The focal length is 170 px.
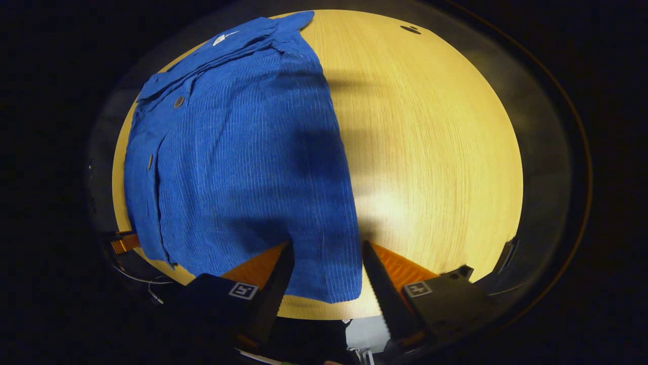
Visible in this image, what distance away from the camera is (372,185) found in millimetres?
134

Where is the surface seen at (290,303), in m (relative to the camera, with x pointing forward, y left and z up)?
(0.138, 0.039, -0.152)

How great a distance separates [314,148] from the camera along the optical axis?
132 mm

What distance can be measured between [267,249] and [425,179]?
16.3cm

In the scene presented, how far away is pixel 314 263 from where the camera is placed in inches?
5.10

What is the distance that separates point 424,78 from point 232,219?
0.960 ft

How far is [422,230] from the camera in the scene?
0.431ft

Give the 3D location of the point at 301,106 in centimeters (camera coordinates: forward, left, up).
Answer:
(13.1, 2.1, 8.3)

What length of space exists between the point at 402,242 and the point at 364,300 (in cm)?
9.0

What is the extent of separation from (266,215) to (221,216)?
0.05 m

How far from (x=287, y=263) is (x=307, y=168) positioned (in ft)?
0.29

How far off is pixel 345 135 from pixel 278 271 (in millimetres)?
132

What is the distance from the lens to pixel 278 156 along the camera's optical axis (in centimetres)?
13.1

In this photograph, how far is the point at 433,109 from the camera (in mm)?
134

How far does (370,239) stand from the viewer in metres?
0.13

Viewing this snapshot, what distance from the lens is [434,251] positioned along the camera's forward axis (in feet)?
0.43

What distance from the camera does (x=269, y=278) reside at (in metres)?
0.08

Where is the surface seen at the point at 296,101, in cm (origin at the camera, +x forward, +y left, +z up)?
(13.0, 2.6, 9.0)
